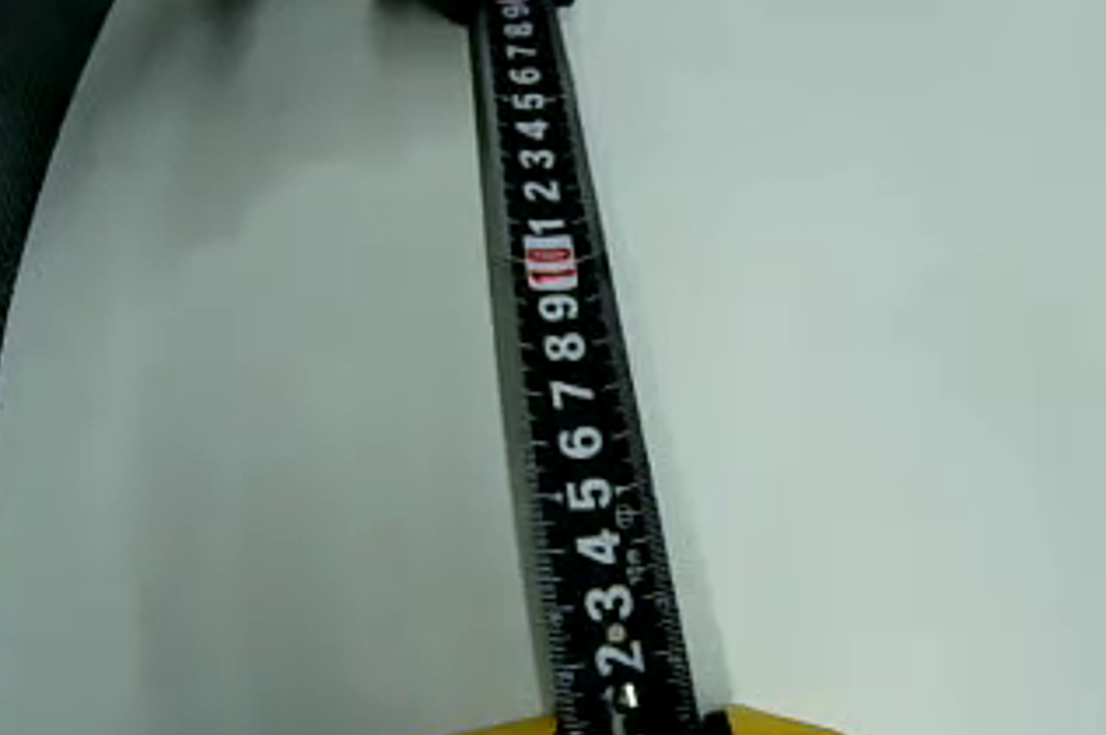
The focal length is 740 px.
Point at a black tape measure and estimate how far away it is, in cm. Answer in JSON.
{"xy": [607, 610], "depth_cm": 11.2}
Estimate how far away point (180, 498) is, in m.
0.142
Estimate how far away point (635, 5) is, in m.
0.195
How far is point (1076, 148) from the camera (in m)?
0.166
